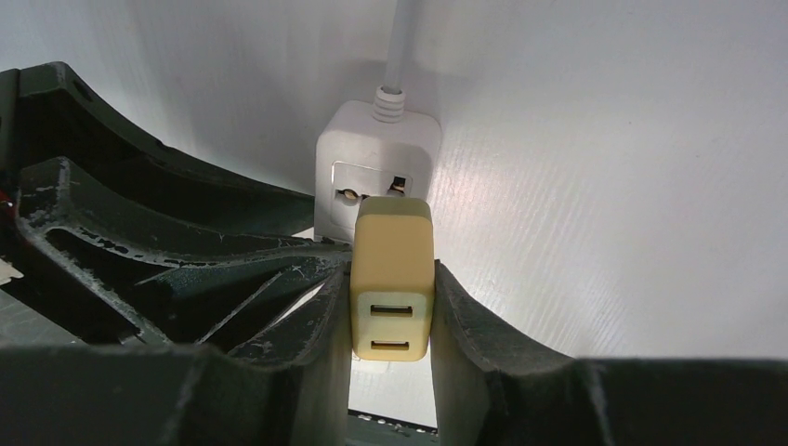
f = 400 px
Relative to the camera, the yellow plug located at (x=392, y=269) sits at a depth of 0.121 metres.
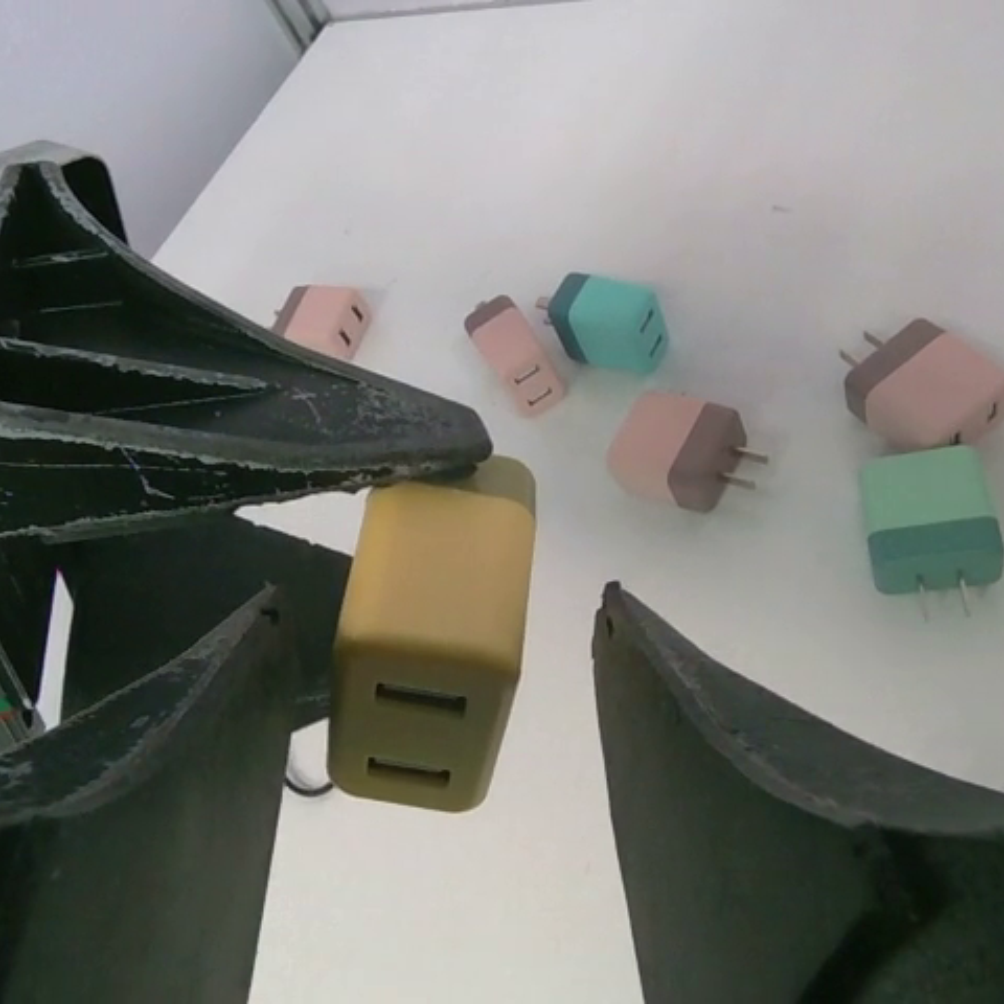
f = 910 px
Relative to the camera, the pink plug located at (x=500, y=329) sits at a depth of 0.423 metres.
